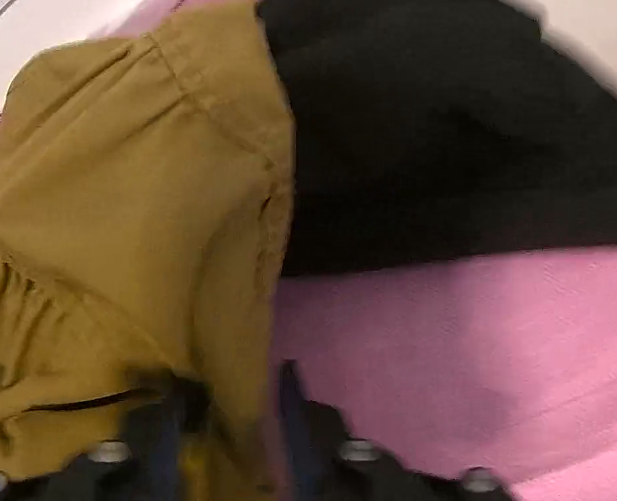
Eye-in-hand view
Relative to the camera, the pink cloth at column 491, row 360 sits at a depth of 0.130 metres.
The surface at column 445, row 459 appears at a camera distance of 0.125 metres.
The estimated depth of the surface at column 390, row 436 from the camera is 0.132 metres.
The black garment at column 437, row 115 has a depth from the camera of 0.141 metres.
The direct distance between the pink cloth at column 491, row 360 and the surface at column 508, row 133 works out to 0.080 metres.
